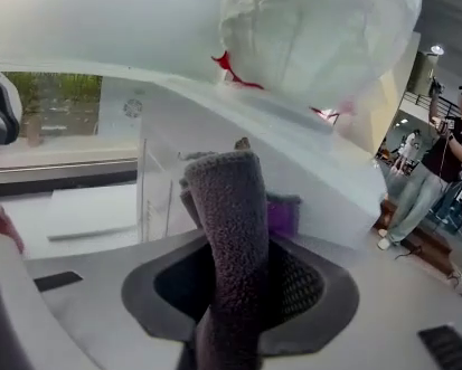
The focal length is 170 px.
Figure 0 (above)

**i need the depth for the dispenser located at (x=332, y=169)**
About 10.1 cm.

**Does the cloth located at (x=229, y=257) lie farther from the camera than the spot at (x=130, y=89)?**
No.

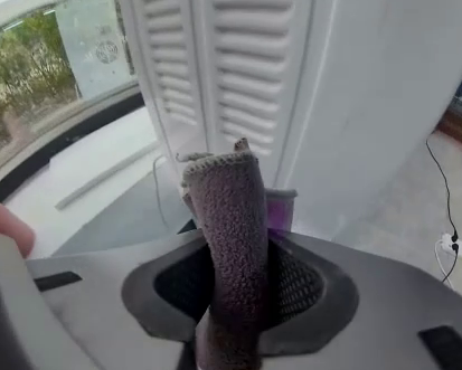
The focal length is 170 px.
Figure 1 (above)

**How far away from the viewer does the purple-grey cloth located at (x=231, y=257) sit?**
8.3 cm.

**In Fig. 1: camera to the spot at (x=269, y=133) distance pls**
Roughly 12.4 cm from the viewpoint.

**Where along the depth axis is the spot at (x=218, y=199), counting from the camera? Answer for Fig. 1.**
Looks like 7.8 cm.

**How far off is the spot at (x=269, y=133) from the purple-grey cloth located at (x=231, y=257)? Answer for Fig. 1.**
My estimate is 9.1 cm.

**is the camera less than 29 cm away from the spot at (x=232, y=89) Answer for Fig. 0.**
Yes.

